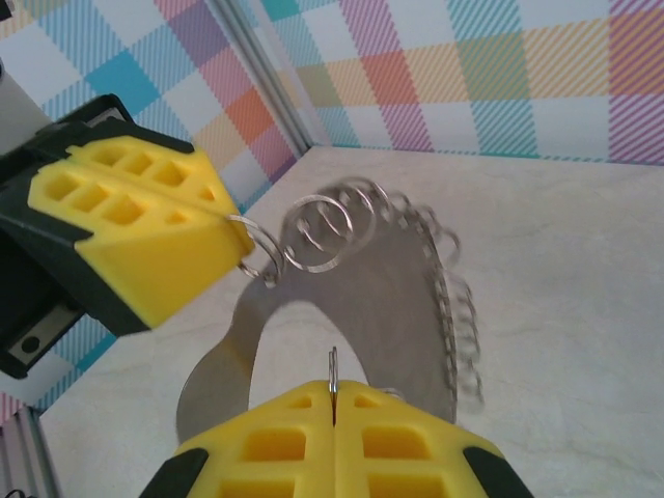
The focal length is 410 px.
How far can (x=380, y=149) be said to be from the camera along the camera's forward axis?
2.488 feet

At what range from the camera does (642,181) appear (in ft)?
1.494

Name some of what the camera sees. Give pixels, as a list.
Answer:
- keyring (319,233)

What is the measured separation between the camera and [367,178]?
706 mm

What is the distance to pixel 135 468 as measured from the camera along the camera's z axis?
0.485 meters

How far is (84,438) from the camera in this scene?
56.0 centimetres

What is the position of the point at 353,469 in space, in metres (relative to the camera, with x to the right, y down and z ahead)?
(0.004, 0.031, 0.058)

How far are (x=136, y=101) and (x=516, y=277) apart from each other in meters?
0.657

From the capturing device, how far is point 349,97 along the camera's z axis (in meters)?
0.742

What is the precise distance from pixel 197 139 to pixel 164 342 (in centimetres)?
38.8

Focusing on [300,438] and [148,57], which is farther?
[148,57]

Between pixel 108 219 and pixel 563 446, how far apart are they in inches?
14.07

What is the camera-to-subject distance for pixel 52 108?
620mm

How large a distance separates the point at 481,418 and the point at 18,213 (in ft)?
1.201

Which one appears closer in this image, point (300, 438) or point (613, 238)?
point (300, 438)

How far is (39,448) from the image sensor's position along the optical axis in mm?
583

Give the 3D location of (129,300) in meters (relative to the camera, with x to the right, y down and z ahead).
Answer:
(-0.055, 0.014, 0.113)
